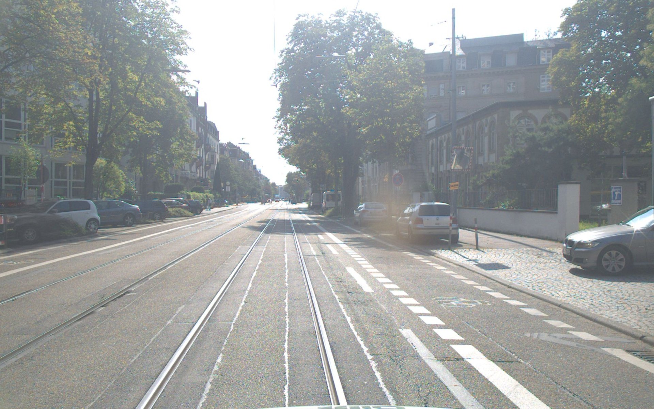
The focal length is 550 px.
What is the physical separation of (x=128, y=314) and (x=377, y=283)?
15.2 feet

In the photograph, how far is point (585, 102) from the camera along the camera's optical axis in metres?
29.8

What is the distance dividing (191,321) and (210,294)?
5.82ft

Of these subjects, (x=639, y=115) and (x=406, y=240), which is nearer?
(x=406, y=240)

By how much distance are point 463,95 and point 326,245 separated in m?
53.6

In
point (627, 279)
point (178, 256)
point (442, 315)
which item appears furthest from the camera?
point (178, 256)

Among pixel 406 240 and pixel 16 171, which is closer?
pixel 406 240

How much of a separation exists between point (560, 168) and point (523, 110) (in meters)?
8.96

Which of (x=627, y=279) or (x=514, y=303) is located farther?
(x=627, y=279)

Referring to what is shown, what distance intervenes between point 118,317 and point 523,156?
117 ft

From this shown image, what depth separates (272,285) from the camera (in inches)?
369

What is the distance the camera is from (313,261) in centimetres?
1312

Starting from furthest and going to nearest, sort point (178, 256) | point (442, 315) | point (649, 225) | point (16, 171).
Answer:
point (16, 171) → point (178, 256) → point (649, 225) → point (442, 315)

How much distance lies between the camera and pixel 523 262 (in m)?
13.9

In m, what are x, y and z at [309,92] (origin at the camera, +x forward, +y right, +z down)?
(39.07, -1.62, -7.33)

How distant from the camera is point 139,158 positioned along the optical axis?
4336 cm

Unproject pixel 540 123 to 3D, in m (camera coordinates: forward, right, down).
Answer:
(38.33, 14.49, -5.17)

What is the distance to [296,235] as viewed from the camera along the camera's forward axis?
2270 centimetres

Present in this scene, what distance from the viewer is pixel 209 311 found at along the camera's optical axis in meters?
7.31

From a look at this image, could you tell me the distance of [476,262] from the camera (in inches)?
545

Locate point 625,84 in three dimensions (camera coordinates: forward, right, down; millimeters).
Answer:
(26559, 14180, -5360)

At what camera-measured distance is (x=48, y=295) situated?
8621mm

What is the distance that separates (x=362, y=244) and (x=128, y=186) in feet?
140
